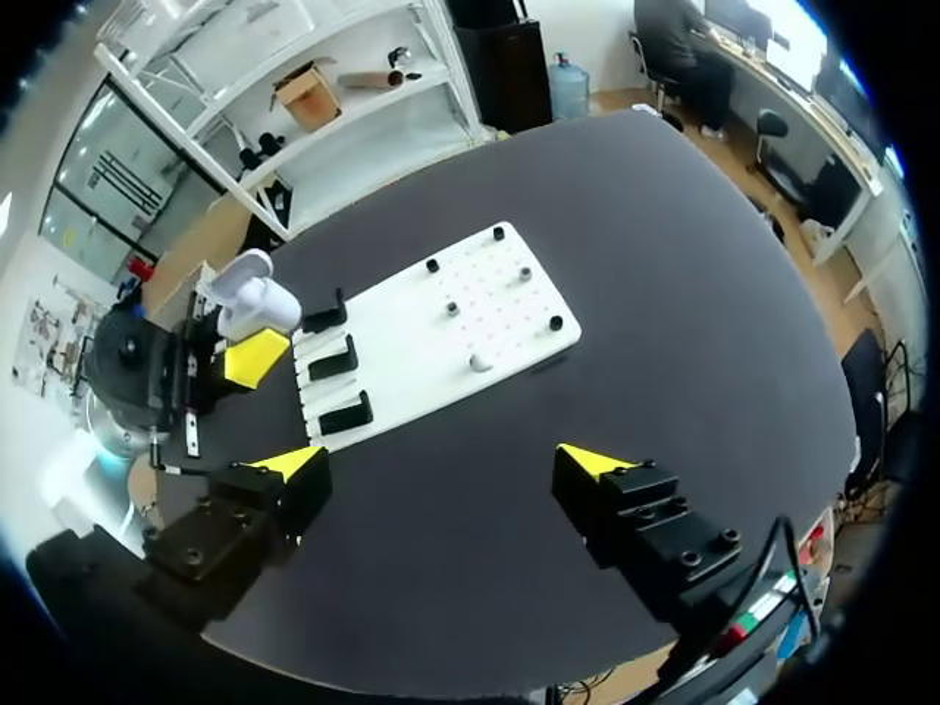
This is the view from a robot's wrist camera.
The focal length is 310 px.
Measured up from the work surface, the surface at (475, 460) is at 0.00 m.
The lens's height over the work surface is 0.28 m.
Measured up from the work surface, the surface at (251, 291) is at 0.19 m.
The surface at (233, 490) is 0.22 m above the work surface.
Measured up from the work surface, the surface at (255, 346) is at 0.17 m.
